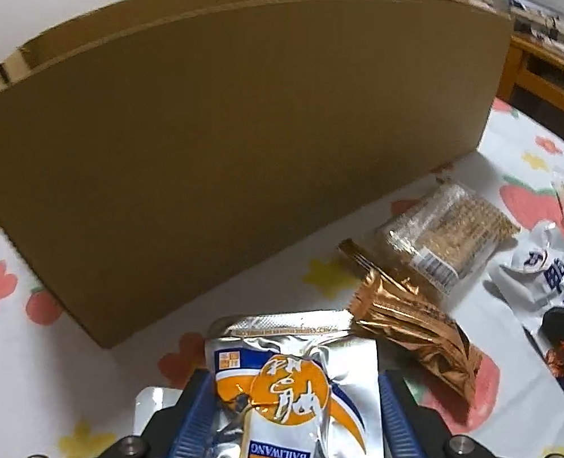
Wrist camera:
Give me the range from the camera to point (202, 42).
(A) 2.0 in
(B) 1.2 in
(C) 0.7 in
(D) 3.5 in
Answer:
(D) 3.5 in
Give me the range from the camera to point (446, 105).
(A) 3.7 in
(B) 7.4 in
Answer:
(B) 7.4 in
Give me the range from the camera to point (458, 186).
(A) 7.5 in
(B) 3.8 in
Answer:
(A) 7.5 in
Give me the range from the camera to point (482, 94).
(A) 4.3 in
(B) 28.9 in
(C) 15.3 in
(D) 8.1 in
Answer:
(D) 8.1 in
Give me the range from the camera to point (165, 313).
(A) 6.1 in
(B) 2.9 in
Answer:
(A) 6.1 in
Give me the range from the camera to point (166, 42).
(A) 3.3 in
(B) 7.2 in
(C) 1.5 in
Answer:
(A) 3.3 in
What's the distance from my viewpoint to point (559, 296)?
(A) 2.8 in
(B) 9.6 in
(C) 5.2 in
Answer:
(C) 5.2 in
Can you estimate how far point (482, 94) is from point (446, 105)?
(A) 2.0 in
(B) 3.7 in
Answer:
(A) 2.0 in
